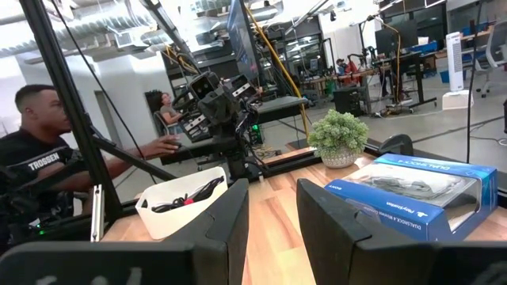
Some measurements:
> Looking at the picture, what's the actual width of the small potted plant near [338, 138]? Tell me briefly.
Just about 131 millimetres.
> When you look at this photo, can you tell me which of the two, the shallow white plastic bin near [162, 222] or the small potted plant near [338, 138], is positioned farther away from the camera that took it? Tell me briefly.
The small potted plant sits farther back.
